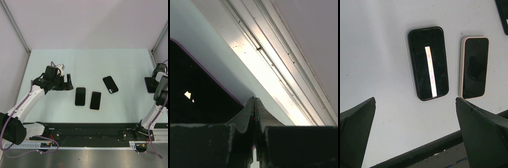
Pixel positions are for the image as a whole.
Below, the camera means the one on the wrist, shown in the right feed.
How much is the distance from the spot at pixel <406, 85> to the black phone at <474, 67>? Answer in a sentence. Answer: They're about 7 inches apart.
How far does the spot at pixel <428, 51> lie from the point of view of this shot? Answer in a sentence. Answer: The camera is 11 inches from the spot at pixel <428, 51>.
Figure out the depth difference between the spot at pixel <493, 95> and the closer spot at pixel <351, 114>
Tell me briefly. Answer: Something like 12 inches.
Find the depth of the black phone at <474, 67>. Tell me briefly. Answer: Maybe 13 inches.
